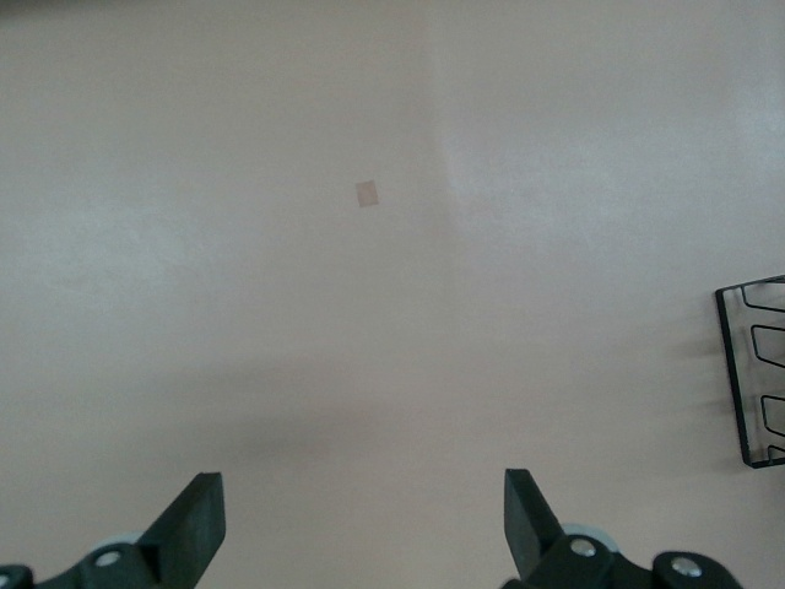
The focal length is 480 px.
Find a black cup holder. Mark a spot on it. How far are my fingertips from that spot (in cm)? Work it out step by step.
Where the fingertips would meet: pixel (366, 479), depth ≈ 16.4 cm
Black cup holder: pixel (756, 374), depth ≈ 57.9 cm
Forward = object depth − fingertip depth = 57.9 − 16.4 = 41.5 cm
Right of the fingertips ≈ 45.3 cm
Down from the fingertips ≈ 3.0 cm
Total distance = √(forward² + right² + down²) = √(41.5² + 45.3² + 3.0²) = 61.5 cm
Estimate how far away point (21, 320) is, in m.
0.600
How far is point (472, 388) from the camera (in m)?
0.590
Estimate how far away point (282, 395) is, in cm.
59.7
